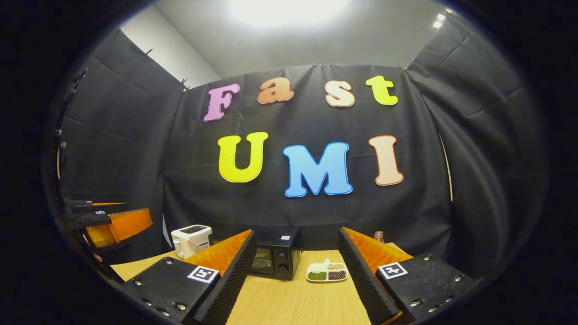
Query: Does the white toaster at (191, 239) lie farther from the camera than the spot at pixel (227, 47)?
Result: no
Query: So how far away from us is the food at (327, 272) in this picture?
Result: 0.469 m
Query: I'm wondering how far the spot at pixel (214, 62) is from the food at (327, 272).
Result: 3.118 m
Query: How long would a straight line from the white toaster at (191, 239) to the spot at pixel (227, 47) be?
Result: 2.613 m
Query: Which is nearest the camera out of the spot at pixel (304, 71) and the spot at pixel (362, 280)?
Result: the spot at pixel (362, 280)
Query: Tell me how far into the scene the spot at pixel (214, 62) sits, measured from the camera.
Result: 2.005 m
